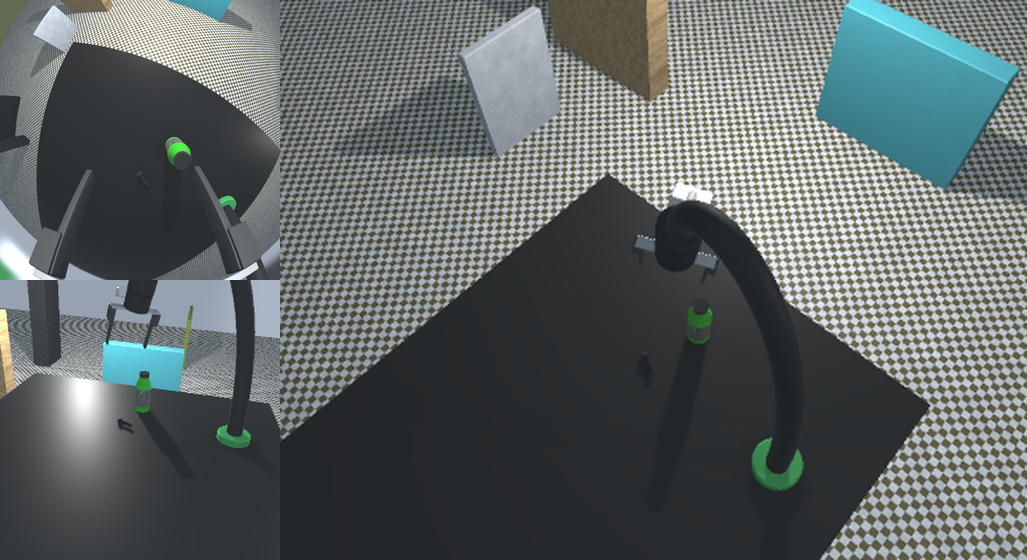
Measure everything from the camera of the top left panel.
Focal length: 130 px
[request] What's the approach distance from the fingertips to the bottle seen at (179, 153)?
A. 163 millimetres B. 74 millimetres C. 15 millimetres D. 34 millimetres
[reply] B. 74 millimetres
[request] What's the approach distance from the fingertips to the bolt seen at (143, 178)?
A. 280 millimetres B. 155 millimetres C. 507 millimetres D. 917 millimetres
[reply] B. 155 millimetres
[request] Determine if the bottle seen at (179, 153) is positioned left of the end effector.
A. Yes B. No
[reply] B. No
